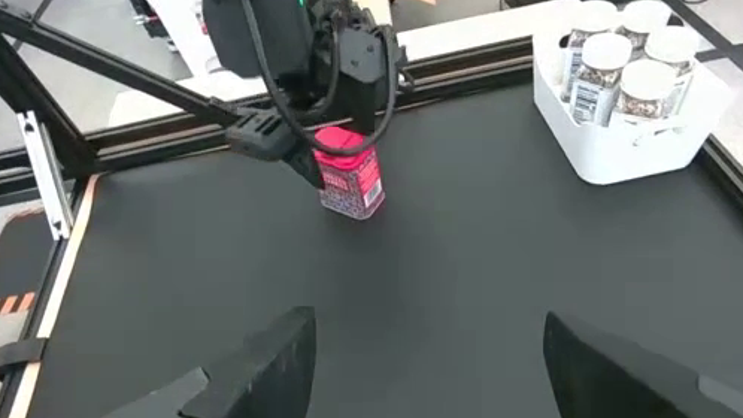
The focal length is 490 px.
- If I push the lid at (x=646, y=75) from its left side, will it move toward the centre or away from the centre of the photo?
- away from the centre
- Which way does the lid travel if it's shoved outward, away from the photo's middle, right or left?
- right
